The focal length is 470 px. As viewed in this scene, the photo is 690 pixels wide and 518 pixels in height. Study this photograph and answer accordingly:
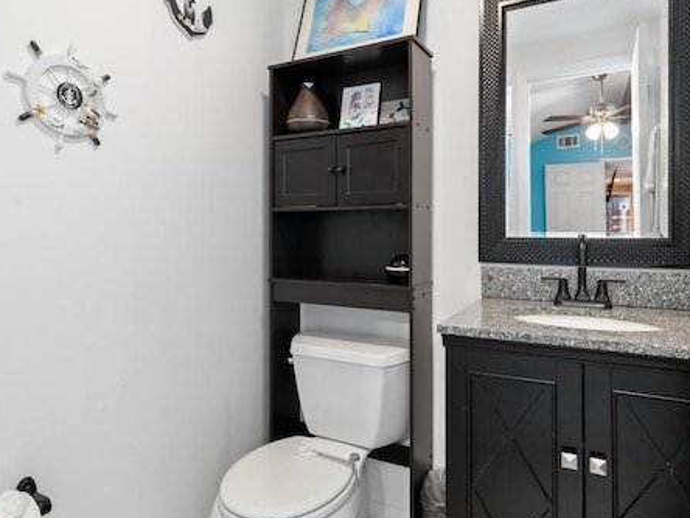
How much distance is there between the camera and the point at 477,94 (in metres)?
1.82

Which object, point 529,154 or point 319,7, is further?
point 319,7

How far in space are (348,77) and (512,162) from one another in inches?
32.5

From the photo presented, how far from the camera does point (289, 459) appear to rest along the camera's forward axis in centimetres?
167

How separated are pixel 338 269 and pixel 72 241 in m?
1.09

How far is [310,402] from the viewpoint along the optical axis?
1.83m

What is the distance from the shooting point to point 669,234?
1533 mm

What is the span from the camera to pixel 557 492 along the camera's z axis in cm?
121

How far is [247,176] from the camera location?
1.99 meters

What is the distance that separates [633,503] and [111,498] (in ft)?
4.81

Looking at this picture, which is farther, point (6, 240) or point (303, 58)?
point (303, 58)

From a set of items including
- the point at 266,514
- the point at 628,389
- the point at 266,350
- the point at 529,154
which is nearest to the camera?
the point at 628,389

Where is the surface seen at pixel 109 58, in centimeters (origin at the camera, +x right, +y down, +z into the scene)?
(-72, -61, 144)

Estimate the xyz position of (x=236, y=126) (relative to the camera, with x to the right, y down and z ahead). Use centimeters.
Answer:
(-44, -54, 193)

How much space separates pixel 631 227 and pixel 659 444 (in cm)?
78

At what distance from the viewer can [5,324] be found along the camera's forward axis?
1209 millimetres

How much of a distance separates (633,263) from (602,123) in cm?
50

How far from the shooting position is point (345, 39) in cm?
201

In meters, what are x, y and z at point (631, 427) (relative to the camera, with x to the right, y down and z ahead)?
(0.70, 0.41, 1.13)

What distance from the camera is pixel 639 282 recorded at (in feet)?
5.15

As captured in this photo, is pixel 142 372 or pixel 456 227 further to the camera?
pixel 456 227

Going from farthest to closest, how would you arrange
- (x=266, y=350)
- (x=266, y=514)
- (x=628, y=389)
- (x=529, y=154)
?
(x=266, y=350)
(x=529, y=154)
(x=266, y=514)
(x=628, y=389)

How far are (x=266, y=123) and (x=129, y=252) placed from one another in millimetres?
889
